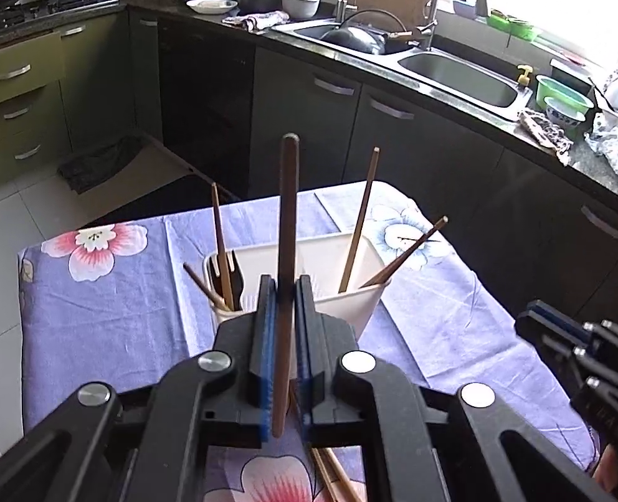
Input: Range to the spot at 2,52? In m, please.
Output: I'd say 0.96 meters.
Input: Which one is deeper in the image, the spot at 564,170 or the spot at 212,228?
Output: My answer is the spot at 564,170.
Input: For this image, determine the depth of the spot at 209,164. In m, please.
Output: 1.60 meters or so.
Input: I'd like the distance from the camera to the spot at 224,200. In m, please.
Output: Around 1.62 meters.
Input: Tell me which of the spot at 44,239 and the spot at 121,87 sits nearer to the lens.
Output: The spot at 44,239 is nearer the lens.
